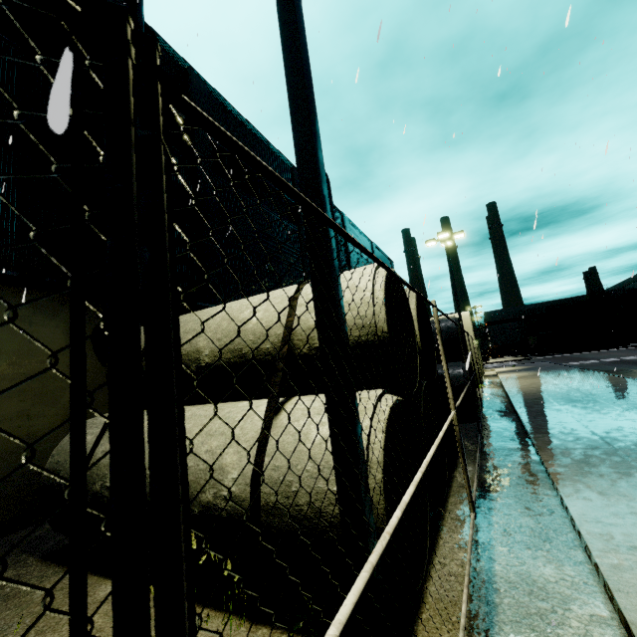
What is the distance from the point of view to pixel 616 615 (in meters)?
2.67

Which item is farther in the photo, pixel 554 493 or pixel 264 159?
pixel 264 159

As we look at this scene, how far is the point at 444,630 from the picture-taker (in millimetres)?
2699

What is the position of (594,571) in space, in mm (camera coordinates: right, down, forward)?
(2783, 2552, 3209)

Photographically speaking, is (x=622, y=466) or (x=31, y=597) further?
(x=622, y=466)

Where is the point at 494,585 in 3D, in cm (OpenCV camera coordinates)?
(173, 264, 314)

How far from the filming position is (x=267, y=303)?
4867mm

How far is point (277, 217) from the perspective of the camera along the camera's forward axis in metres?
17.5

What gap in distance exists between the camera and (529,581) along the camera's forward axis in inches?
124

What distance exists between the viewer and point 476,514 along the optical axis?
4492mm

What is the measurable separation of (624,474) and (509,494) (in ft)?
5.65

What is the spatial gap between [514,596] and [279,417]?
2.79 meters

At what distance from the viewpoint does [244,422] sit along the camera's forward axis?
381 centimetres

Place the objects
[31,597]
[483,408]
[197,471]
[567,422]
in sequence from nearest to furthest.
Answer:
[197,471]
[31,597]
[567,422]
[483,408]

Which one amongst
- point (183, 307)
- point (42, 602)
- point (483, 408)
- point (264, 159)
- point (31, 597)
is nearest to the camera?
point (42, 602)

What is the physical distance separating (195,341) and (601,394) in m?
14.1

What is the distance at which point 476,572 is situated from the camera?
336cm

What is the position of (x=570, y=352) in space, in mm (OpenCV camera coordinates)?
(41243, 5613, 52062)

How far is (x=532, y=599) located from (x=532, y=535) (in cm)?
118

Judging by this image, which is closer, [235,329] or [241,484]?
[241,484]

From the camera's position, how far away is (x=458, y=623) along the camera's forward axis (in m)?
2.75

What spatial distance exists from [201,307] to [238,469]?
29.2 feet

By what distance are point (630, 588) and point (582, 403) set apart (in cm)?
984
